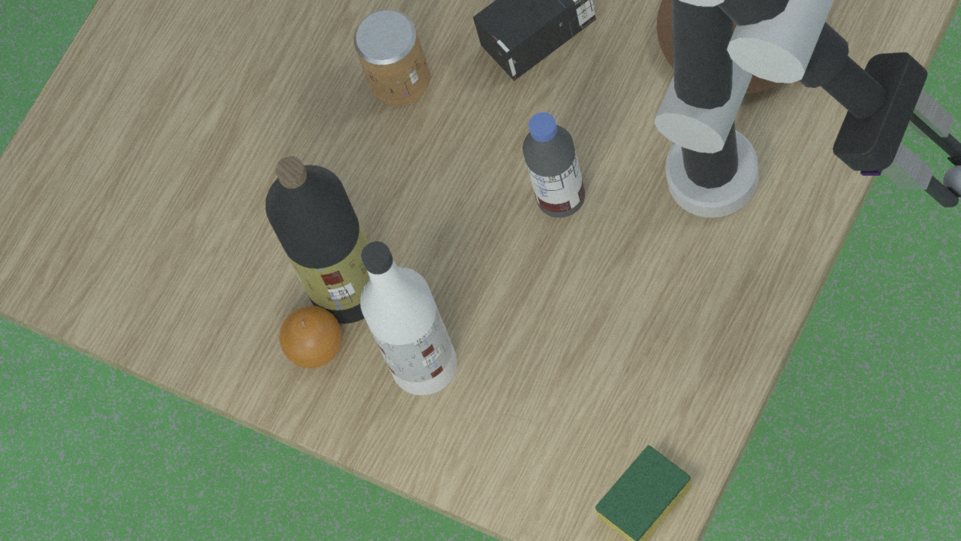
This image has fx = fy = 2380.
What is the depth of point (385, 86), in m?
2.799
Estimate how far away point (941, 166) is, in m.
3.504
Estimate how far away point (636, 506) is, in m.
2.566
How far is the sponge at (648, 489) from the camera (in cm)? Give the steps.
Actual size ~ 9.7 cm
Endpoints: (614, 530), (672, 462)
Size in pixels = sqrt((672 - 614)**2 + (530 - 462)**2) = 89 px
Distance from the camera = focal length * actual size / size in pixels = 2380 * 9.7 / 89 = 259.4 cm
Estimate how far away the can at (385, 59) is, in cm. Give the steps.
Actual size ~ 7.2 cm
Endpoints: (363, 67), (421, 47)
Size in pixels = sqrt((421 - 363)**2 + (67 - 47)**2) = 61 px
Distance from the camera = focal length * actual size / size in pixels = 2380 * 7.2 / 61 = 280.9 cm
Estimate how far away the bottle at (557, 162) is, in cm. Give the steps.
Actual size ~ 5.6 cm
Endpoints: (527, 171), (576, 158)
Size in pixels = sqrt((576 - 527)**2 + (171 - 158)**2) = 51 px
Distance from the camera = focal length * actual size / size in pixels = 2380 * 5.6 / 51 = 261.3 cm
